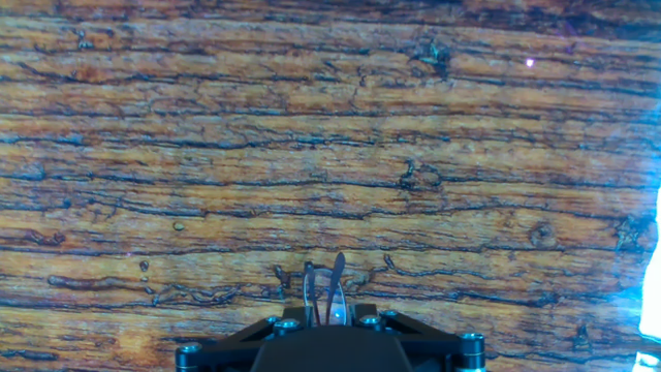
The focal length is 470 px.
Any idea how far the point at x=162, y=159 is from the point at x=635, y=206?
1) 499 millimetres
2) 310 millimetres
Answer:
2) 310 millimetres
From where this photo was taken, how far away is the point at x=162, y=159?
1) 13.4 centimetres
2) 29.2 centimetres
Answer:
2) 29.2 centimetres
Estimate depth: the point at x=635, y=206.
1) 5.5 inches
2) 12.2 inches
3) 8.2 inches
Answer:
2) 12.2 inches
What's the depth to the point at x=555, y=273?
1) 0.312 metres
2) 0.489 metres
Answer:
1) 0.312 metres
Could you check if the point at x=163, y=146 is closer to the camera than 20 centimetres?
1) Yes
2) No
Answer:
2) No
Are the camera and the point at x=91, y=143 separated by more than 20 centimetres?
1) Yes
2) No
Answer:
1) Yes
